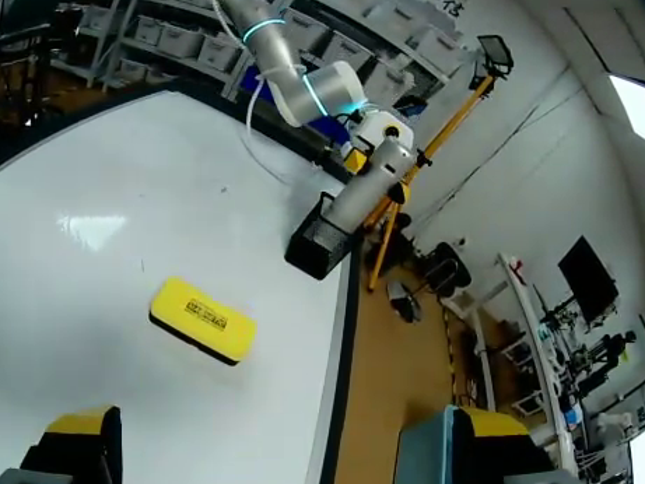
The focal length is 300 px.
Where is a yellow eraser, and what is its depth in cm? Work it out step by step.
Location: (182, 309)
Edge pixels: (157, 296), (249, 347)
Size in pixels = √((249 − 157)² + (347 − 296)²) = 105 px
Real size ≈ 10.9 cm
Depth = focal length × real size / size in pixels = 300 × 10.9 / 105 = 31.1 cm
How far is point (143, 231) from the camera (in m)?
0.34
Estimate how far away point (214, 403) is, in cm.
26.9
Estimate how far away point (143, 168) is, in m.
0.41
